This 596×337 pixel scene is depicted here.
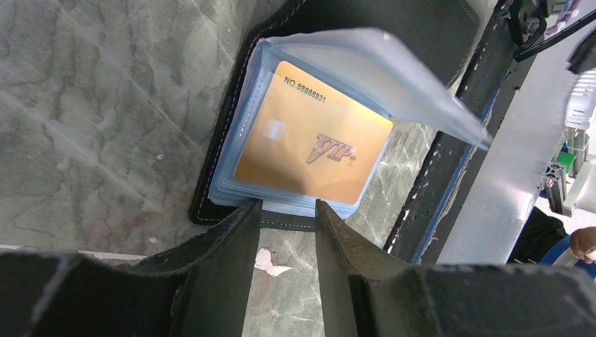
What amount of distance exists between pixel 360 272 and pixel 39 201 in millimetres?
104

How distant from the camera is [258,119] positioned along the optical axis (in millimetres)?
127

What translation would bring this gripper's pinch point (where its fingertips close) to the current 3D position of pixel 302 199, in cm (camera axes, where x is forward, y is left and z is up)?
(0.9, -0.9, 0.3)

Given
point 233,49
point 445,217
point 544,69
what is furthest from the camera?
point 544,69

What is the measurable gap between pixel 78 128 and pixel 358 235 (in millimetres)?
98

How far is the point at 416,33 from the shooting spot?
19.7 centimetres

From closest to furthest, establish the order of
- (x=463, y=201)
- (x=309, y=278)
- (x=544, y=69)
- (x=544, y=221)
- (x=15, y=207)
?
1. (x=15, y=207)
2. (x=309, y=278)
3. (x=463, y=201)
4. (x=544, y=69)
5. (x=544, y=221)

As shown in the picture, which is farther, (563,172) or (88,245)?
(563,172)

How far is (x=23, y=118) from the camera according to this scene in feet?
0.29

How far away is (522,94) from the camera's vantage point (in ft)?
1.19

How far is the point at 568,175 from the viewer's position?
2.366 feet

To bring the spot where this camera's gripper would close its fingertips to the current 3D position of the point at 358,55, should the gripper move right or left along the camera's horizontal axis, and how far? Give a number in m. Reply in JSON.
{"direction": "right", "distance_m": 0.033}

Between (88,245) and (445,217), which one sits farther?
(445,217)

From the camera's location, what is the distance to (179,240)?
13.5 centimetres

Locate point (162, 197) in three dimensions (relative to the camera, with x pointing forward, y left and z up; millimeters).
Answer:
(124, 55, -11)

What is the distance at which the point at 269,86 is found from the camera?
4.87 inches

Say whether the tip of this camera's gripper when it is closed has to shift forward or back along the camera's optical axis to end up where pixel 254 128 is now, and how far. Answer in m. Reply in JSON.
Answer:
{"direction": "back", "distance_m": 0.022}

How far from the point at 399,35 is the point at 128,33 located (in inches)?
5.99

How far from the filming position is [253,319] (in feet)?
0.60

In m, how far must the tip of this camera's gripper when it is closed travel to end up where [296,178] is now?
0.01

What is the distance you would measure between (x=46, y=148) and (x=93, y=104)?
0.064 ft

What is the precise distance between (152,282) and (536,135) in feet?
1.95

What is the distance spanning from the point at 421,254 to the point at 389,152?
14.6 centimetres

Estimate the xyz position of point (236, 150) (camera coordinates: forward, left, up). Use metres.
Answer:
(0.128, 0.025, 0.008)

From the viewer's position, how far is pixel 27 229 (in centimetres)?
9.8

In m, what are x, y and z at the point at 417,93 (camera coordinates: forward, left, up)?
(0.152, -0.060, 0.039)

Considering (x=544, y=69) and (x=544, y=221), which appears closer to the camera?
(x=544, y=69)
